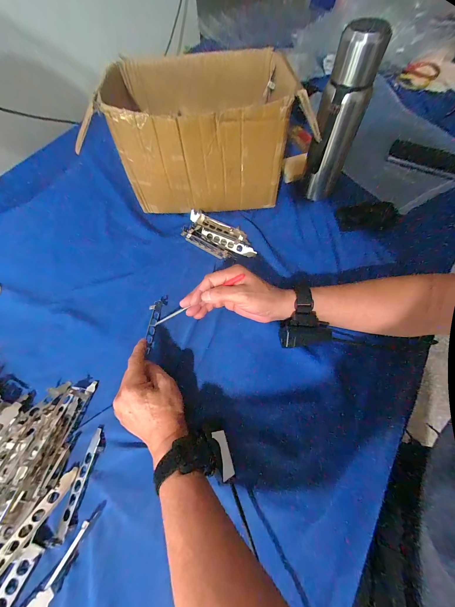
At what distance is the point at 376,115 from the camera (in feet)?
1.974

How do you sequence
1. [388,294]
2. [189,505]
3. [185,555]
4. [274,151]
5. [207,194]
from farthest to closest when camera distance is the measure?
[207,194] > [274,151] > [388,294] > [189,505] > [185,555]

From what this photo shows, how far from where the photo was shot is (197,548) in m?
0.188

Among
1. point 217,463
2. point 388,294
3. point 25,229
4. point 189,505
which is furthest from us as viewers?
point 25,229

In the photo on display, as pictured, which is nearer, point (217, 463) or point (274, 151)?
point (217, 463)

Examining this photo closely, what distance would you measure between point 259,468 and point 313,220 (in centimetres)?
45.6

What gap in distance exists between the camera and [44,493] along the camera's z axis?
0.285m

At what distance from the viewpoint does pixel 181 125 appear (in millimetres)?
337

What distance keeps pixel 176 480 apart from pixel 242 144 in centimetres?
46.7

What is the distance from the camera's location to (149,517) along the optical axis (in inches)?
11.29

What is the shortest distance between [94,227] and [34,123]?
0.563 meters

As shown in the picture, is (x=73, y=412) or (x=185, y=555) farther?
(x=73, y=412)

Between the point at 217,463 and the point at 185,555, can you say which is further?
the point at 217,463

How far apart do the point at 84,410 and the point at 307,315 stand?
35.9 cm

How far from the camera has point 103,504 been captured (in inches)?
11.76

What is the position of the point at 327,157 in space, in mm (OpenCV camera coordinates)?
(190, -277, 439)

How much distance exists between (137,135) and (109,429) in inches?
17.34

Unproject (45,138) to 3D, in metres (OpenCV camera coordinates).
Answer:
(-0.598, -0.541, 0.759)

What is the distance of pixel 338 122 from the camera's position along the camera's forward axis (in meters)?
0.379

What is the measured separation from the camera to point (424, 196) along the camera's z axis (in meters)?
0.480

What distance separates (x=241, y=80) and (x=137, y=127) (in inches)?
10.96

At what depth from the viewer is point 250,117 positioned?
1.124 ft

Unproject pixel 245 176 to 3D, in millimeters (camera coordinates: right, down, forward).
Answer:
(34, -234, 426)
